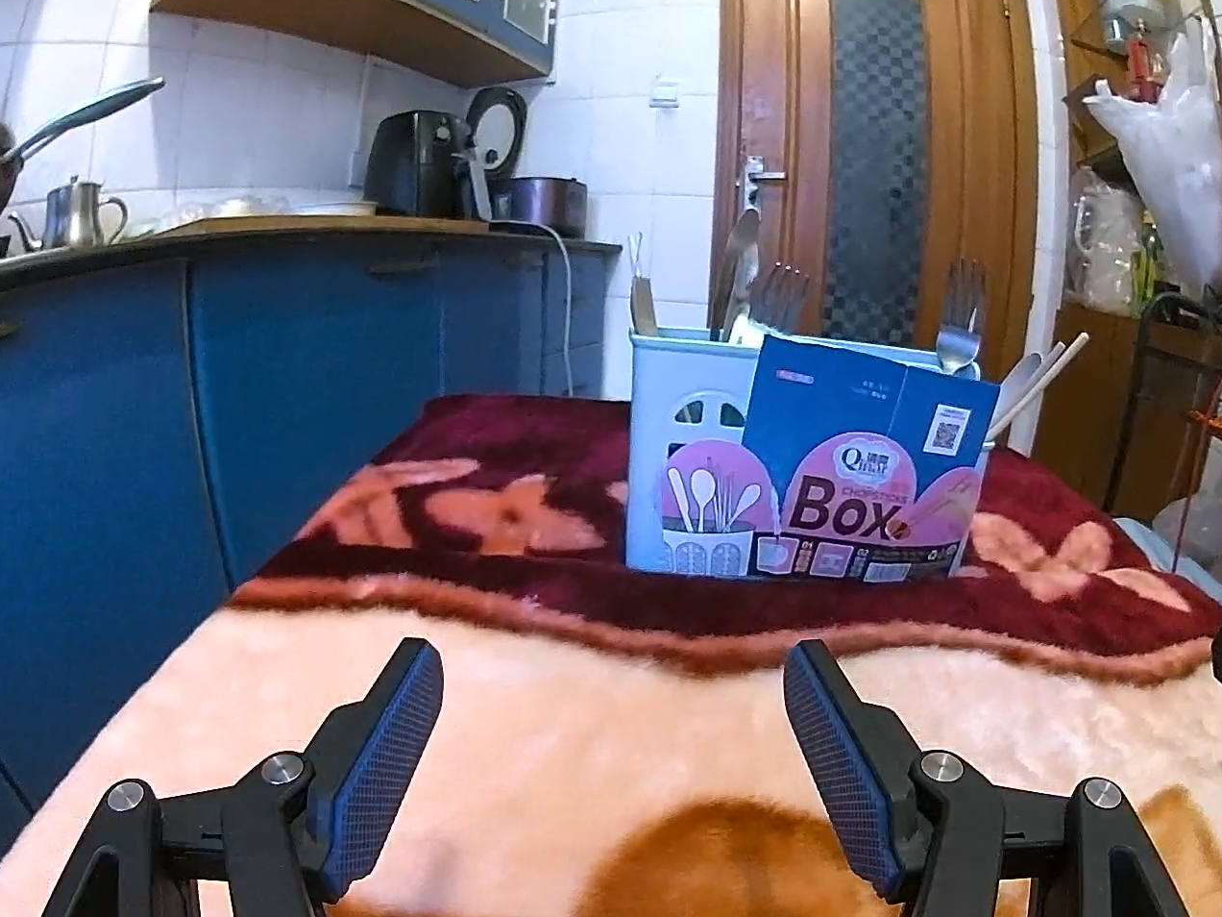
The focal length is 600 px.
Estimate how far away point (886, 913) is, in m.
0.11
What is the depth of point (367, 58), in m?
1.09
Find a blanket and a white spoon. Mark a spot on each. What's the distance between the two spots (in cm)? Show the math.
Blanket: at (612, 884), depth: about 12.7 cm
White spoon: at (703, 485), depth: about 26.3 cm
Difference in the image plane: about 11.0 cm
Depth difference = 26.3 - 12.7 = 13.6 cm
Straight-line distance = sqrt(difference in the image plane^2 + depth difference^2) = sqrt(11.0^2 + 13.6^2) = 17.5 cm
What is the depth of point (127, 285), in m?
0.40
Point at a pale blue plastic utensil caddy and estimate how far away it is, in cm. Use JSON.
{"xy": [681, 368], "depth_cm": 25.0}
